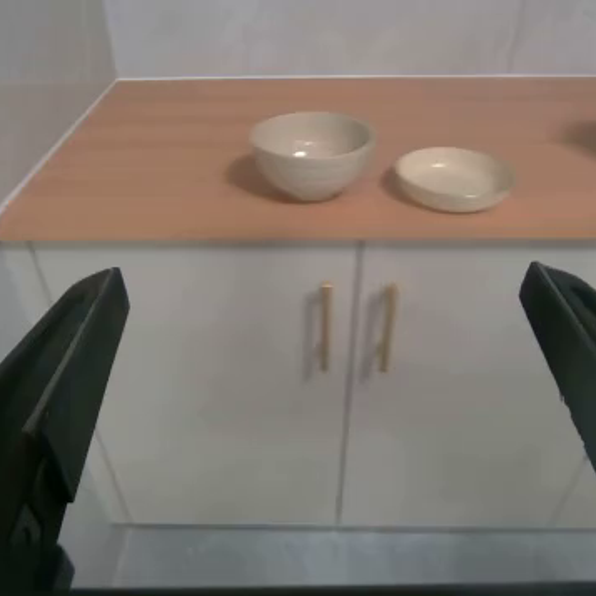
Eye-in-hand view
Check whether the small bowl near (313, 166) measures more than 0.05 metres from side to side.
Yes

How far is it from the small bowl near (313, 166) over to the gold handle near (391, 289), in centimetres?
17.5 centimetres

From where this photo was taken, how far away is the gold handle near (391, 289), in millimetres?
633 millimetres

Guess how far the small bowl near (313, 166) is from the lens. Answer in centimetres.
55.3 centimetres

